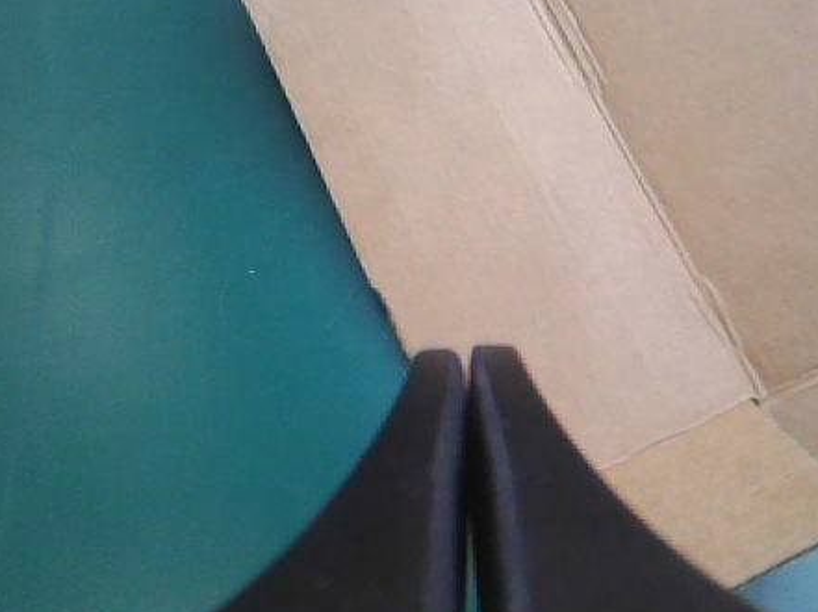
The teal-green cover near (62, 242), left of the hand or right of it? Answer: Left.
Would the gripper still be short of the teal-green cover near (62, 242) after advancing 40 centimetres in the direction it points? Answer: Nope.
